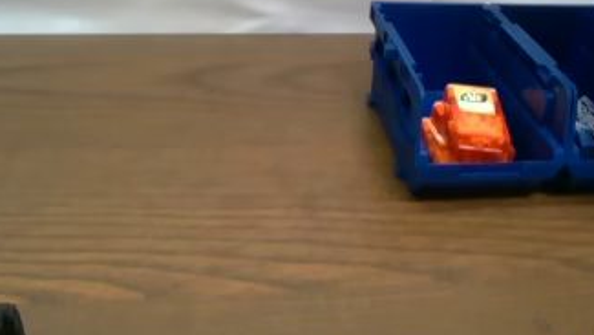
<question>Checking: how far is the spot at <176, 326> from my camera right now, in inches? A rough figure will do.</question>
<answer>I'd say 12 in.</answer>
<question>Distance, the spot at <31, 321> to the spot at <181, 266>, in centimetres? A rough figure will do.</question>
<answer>Estimated: 8 cm.</answer>
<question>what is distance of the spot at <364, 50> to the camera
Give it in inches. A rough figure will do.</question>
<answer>Estimated at 23 in.</answer>
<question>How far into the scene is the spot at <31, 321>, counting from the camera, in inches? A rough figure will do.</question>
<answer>About 12 in from the camera.</answer>
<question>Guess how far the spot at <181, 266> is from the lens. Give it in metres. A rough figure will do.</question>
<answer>Approximately 0.34 m.</answer>
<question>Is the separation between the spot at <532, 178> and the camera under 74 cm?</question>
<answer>yes</answer>
